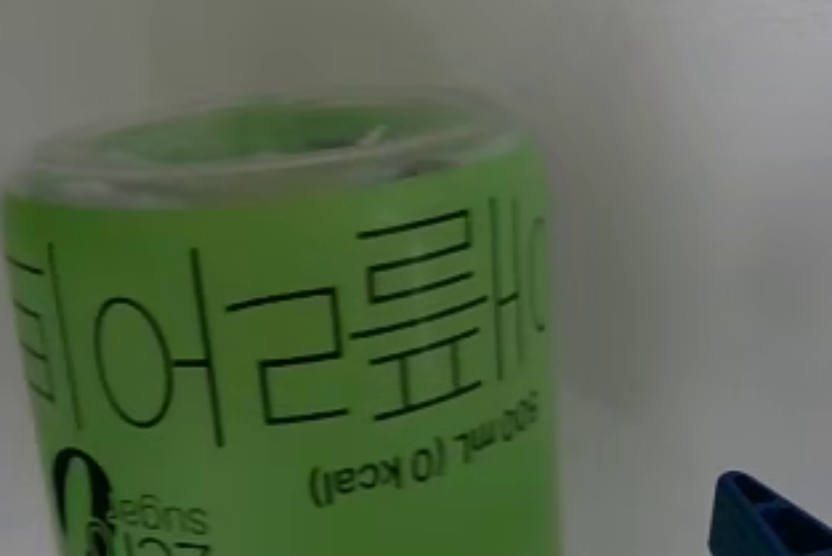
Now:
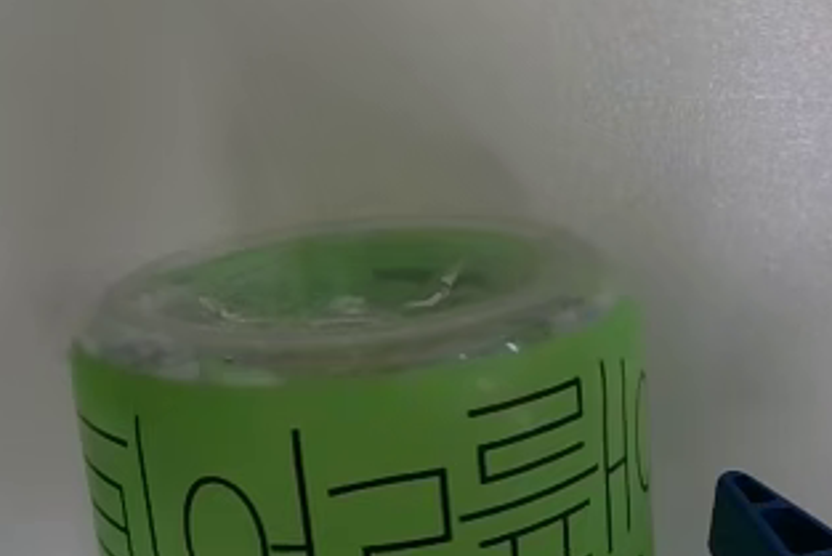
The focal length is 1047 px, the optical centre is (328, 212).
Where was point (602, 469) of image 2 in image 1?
[491, 301]
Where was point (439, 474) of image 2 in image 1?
[330, 293]
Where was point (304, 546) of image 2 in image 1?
[204, 361]
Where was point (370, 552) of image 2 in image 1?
[265, 365]
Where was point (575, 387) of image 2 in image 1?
[463, 218]
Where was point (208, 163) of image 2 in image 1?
[145, 42]
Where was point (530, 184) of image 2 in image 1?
[455, 63]
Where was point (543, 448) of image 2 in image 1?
[431, 274]
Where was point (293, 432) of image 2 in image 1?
[192, 251]
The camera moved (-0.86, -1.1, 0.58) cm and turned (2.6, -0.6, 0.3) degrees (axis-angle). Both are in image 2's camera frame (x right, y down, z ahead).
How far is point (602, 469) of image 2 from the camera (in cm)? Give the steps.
In image 1: (491, 301)
Lens distortion: small
Corrected for the turn = (491, 301) rotated by (-2.6, 0.6, -0.3) degrees = (504, 348)
Disparity in y = 348 - 469 = -121 px
Pixels from centre = 348 - 212 = 136 px
Depth = (focal length * move down - pixels from centre * move ahead) / disparity = (1047 * (-1.1) - 136 * 0.58) / (-121) = (-1151.7 - 78.88) / (-121) = -1230.58 / (-121) = 10.2 cm
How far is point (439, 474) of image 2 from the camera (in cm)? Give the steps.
In image 1: (330, 293)
Lens distortion: small
Corrected for the turn = (330, 293) rotated by (-2.6, 0.6, -0.3) degrees = (342, 341)
Disparity in y = 341 - 474 = -133 px
Pixels from centre = 341 - 212 = 129 px
Depth = (focal length * move down - pixels from centre * move ahead) / disparity = (1047 * (-1.1) - 129 * 0.58) / (-133) = (-1151.7 - 74.82) / (-133) = -1226.52 / (-133) = 9.2 cm
